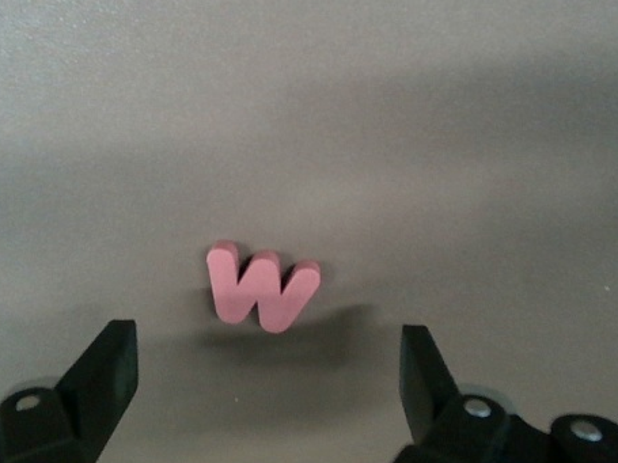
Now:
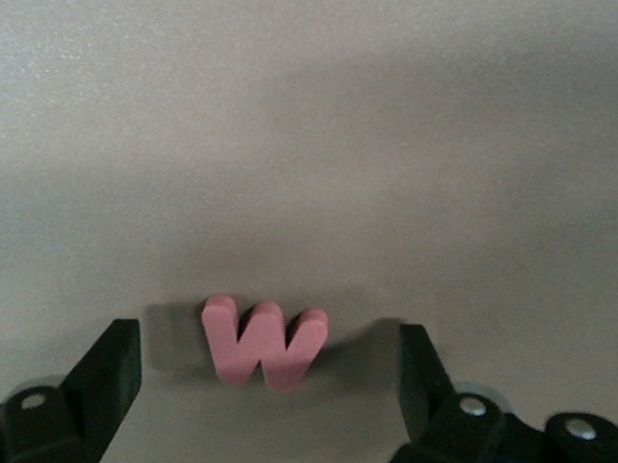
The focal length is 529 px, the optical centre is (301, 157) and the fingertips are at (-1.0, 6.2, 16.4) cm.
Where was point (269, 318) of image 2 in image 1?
[267, 265]
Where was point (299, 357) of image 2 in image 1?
[293, 301]
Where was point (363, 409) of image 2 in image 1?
[353, 368]
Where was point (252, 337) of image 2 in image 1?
[251, 281]
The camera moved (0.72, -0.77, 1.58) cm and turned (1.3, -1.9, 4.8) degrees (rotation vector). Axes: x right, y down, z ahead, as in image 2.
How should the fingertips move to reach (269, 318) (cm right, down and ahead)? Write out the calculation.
In image 1: (267, 265)
Lens distortion: small
Without the rotation = (267, 265) rotated by (-1.3, 1.9, -4.8) degrees = (294, 279)
Disparity in y = 279 − 318 = -39 px
Pixels from centre = 279 − 157 = 122 px
Depth = (focal length × move down − pixels from centre × move ahead) / disparity = (529 × (-0.77) − 122 × 1.58) / (-39) = (-407.33 − 192.76) / (-39) = -600.09 / (-39) = 15.4 cm
Right of the camera = (x − centre x) × depth / focal length = (269 − 301) × 15.4 / 529 = -0.9 cm
Down from the camera = (y − centre y) × depth / focal length = (318 − 157) × 15.4 / 529 = 4.7 cm
From the fingertips = (right, down, depth) − fingertips = (-0.9, 4.7, 15.4) − (-1.0, 6.2, 16.4) = (0.1, -1.5, -1.0) cm
Between the fingers? maybe
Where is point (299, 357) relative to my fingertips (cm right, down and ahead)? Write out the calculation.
In image 1: (293, 301)
Lens distortion: small
Without the rotation = (293, 301) rotated by (-1.3, 1.9, -4.8) degrees = (323, 313)
Disparity in y = 313 − 357 = -44 px
Pixels from centre = 313 − 157 = 156 px
Depth = (focal length × move down − pixels from centre × move ahead) / disparity = (529 × (-0.77) − 156 × 1.58) / (-44) = (-407.33 − 246.48) / (-44) = -653.81 / (-44) = 14.9 cm
Right of the camera = (x − centre x) × depth / focal length = (299 − 301) × 14.9 / 529 = -0.1 cm
Down from the camera = (y − centre y) × depth / focal length = (357 − 157) × 14.9 / 529 = 5.6 cm
From the fingertips = (right, down, depth) − fingertips = (-0.1, 5.6, 14.9) − (-1.0, 6.2, 16.4) = (0.9, -0.6, -1.5) cm
Between the fingers? yes
